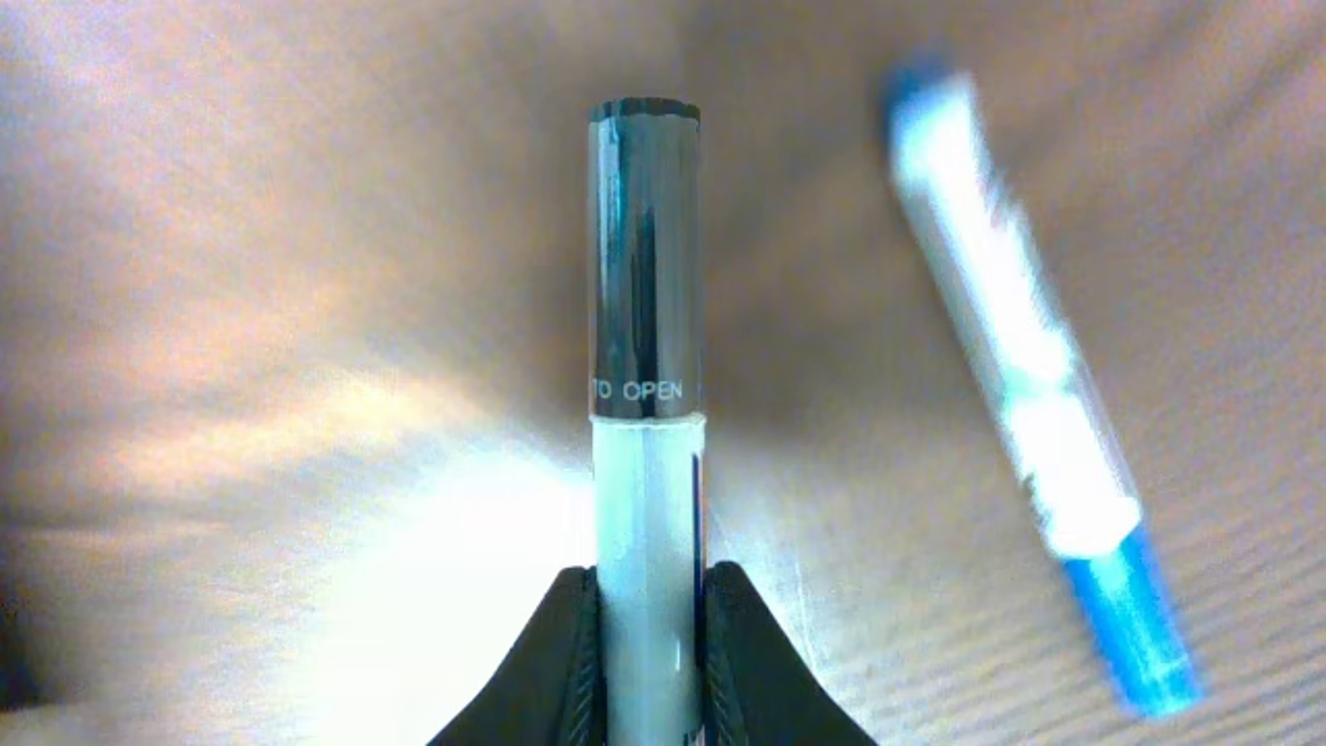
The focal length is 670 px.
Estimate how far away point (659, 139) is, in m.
0.082
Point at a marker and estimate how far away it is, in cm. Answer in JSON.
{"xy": [964, 214], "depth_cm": 14.3}
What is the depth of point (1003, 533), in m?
0.156
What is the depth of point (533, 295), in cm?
15.6
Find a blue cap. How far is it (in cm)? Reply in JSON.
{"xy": [1115, 579], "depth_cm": 14.3}
